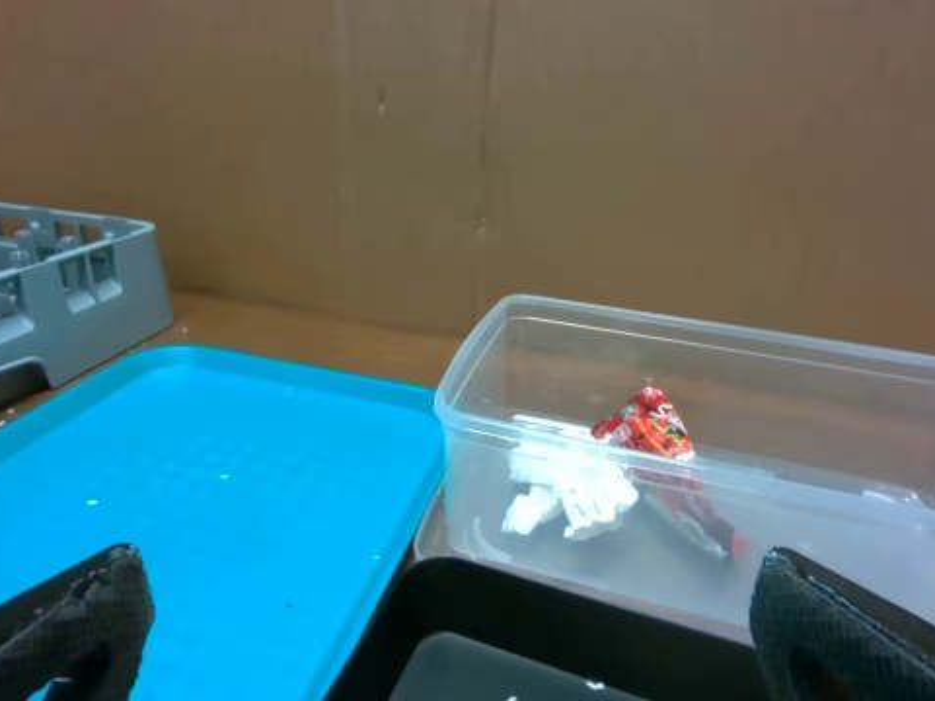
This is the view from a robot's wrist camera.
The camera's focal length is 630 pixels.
Only counting the approach direction, the red wrapper @ (x=645, y=427) is forward of the fingertip plane by 0.29 m.
I need to move sideways to line up with the red wrapper @ (x=645, y=427), and the move is 0.13 m to the right.
